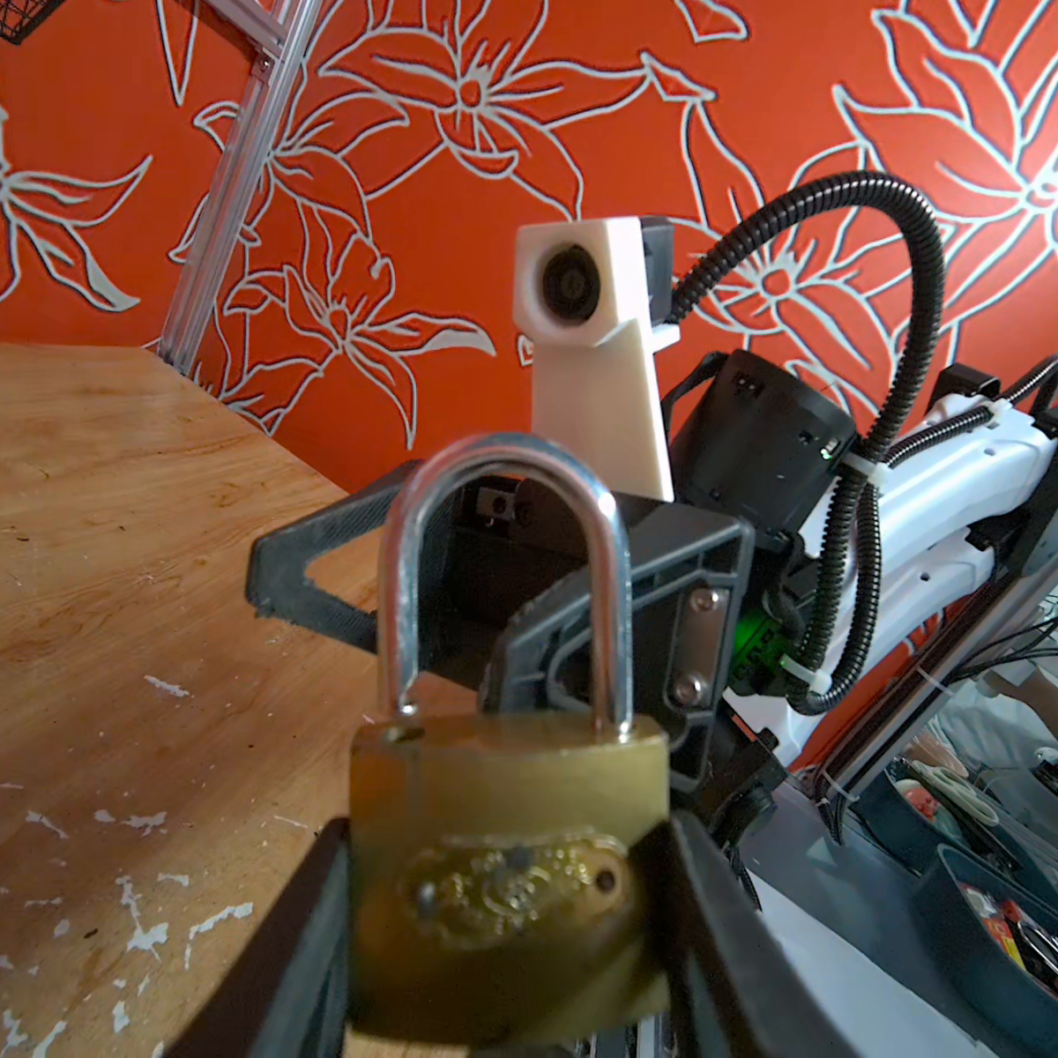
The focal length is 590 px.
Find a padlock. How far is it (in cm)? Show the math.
Position in the image: (503, 809)
Opposite edges: (353, 740), (666, 740)
Size in pixels = 666 - 353 = 313 px
Real size ≈ 4.6 cm
Distance from the camera = focal length × real size / size in pixels = 590 × 4.6 / 313 = 8.7 cm
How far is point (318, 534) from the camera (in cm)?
15.3
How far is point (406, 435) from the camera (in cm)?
80.2
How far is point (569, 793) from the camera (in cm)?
8.3
